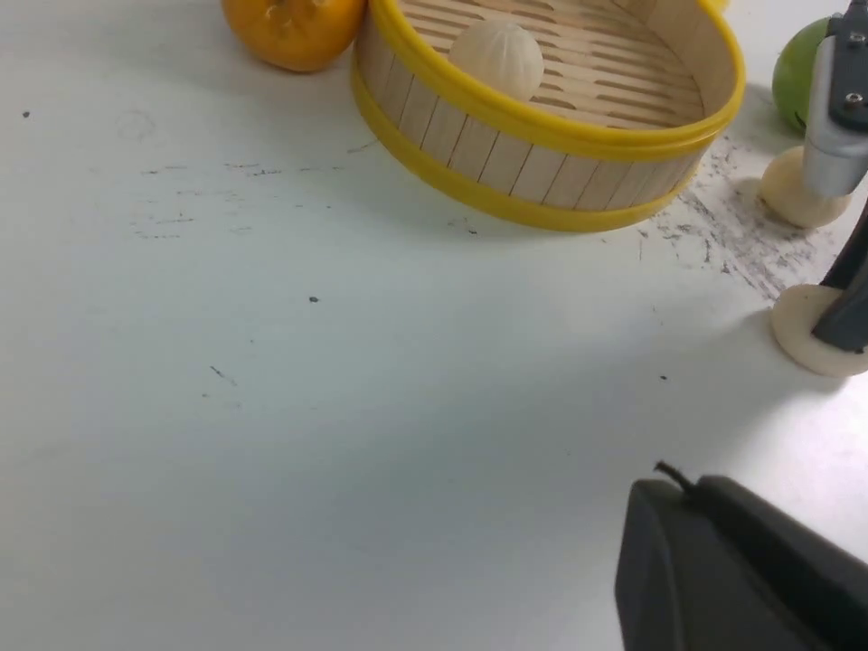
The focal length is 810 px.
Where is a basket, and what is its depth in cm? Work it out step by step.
Pixel: (575, 159)
Endpoints: (363, 115), (733, 115)
Size in pixels = 733 - 363 = 370 px
Real size ≈ 19.8 cm
Distance = focal length * real size / size in pixels = 810 * 19.8 / 370 = 43.3 cm
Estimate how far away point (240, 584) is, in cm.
30.1
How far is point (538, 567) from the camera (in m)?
0.330
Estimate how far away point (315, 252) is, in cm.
40.4
